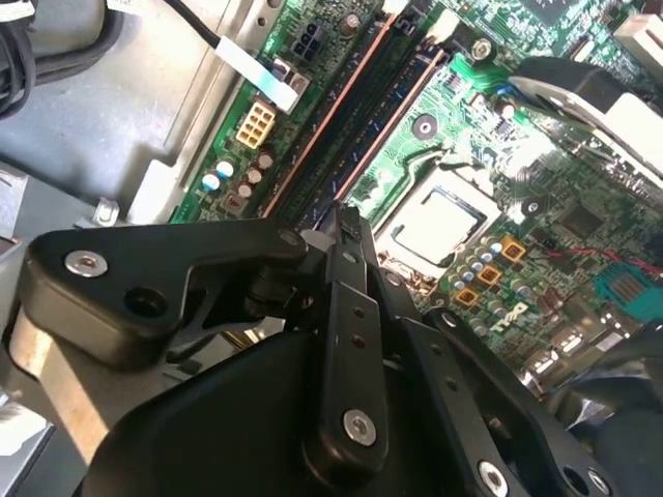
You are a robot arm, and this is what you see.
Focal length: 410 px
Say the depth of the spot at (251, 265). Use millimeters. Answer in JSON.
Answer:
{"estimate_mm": 100}
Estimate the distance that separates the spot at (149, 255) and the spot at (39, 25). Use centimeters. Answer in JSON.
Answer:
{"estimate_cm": 17.2}
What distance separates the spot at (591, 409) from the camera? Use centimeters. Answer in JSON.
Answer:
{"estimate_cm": 19.9}
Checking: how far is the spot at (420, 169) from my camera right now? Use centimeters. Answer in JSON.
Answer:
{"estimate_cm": 20.2}
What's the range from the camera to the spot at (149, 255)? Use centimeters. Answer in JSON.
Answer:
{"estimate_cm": 7.9}
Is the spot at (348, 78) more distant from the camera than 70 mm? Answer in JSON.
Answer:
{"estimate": true}
